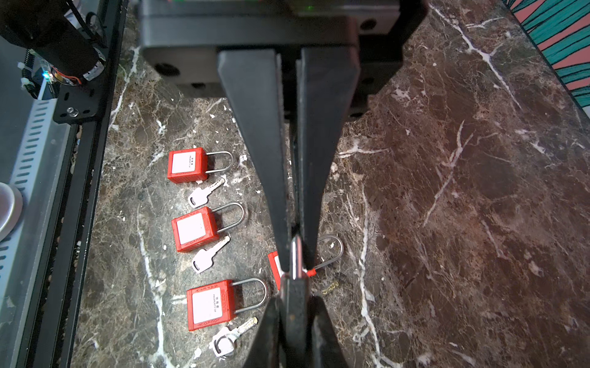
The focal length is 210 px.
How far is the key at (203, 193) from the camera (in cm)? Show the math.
True size ≈ 4.4 cm
Opposite edges: (191, 206), (215, 182)
Apparent size = sqrt((215 - 191)^2 + (206 - 182)^2) = 34 px
Depth = focal length * true size / apparent size = 210 * 4.4 / 34 = 27.2 cm
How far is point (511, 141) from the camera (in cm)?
29.2
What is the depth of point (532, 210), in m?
0.261
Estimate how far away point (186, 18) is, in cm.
6.4
